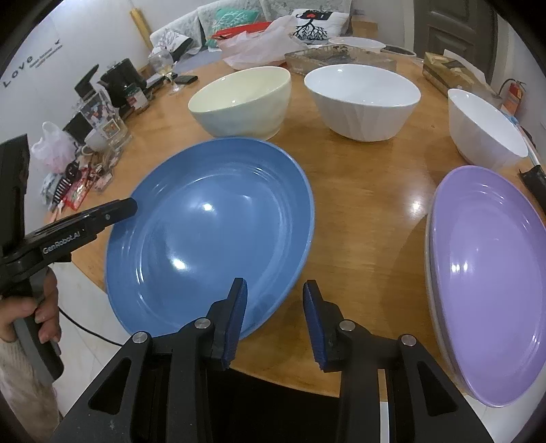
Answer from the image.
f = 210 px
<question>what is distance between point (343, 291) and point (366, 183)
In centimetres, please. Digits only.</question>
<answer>9.8</answer>
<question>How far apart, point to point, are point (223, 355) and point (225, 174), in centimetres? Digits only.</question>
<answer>17.2</answer>
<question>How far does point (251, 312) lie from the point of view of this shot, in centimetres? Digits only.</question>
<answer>13.0</answer>
